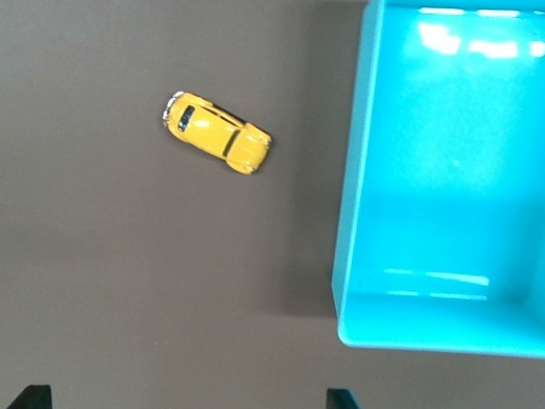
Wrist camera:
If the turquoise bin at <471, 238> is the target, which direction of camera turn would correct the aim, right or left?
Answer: right
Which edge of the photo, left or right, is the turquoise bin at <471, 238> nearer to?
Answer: right
